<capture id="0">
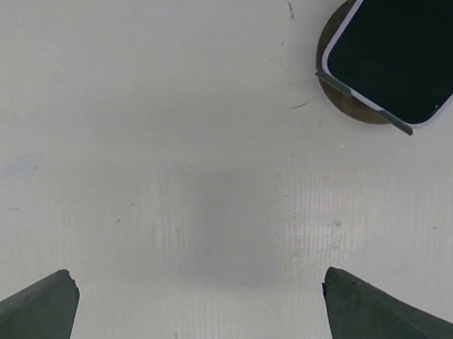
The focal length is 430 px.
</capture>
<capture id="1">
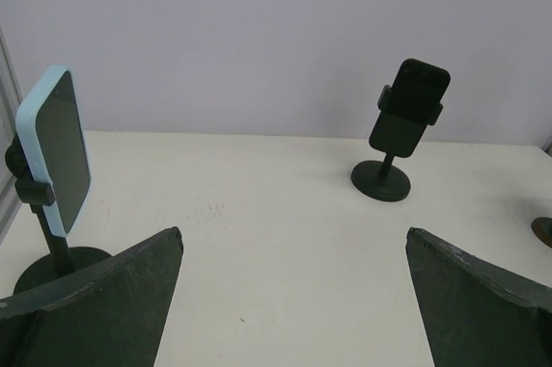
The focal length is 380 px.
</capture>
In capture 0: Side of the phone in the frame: right.
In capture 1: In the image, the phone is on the left.
